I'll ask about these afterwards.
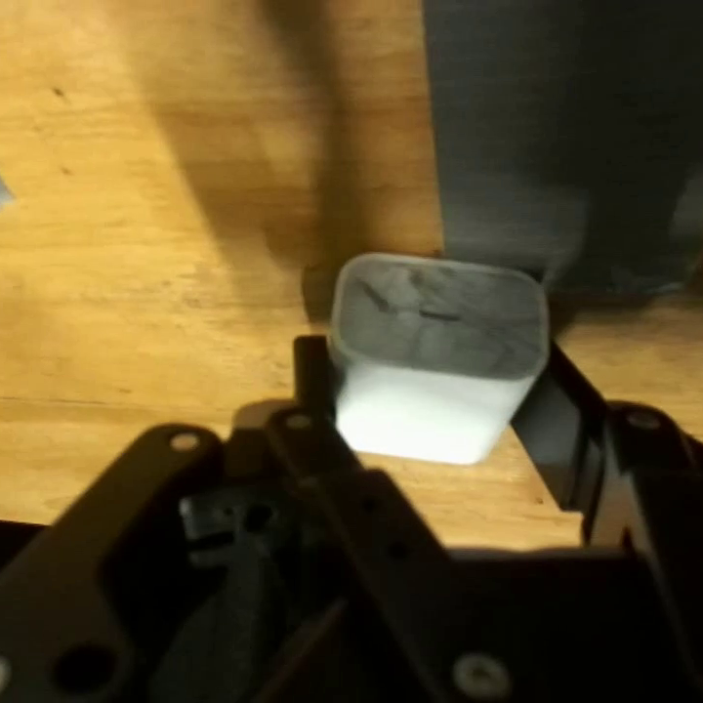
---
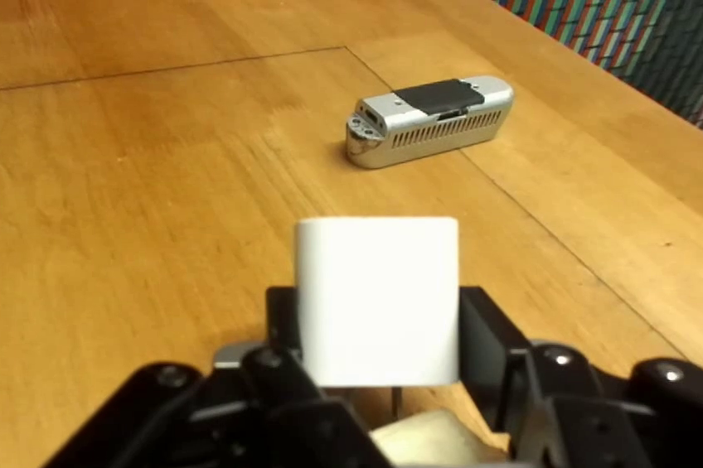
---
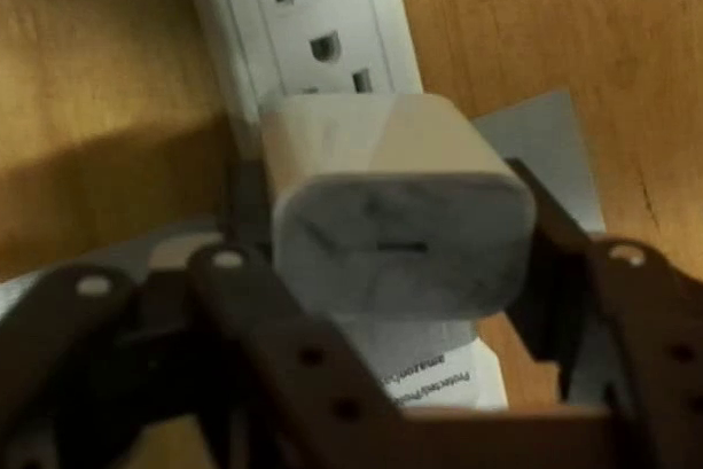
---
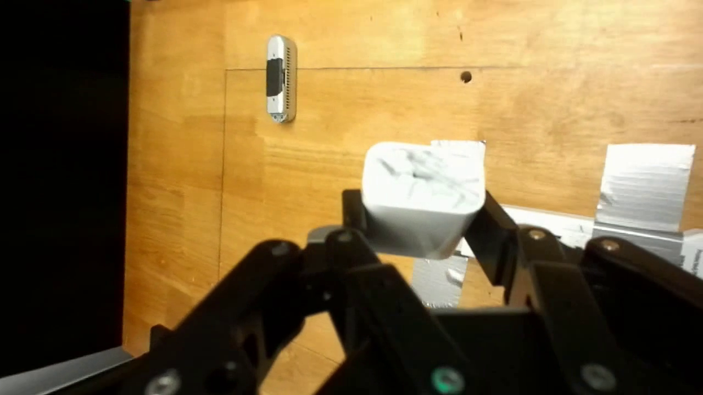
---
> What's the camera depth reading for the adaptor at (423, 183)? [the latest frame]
14.6 cm.
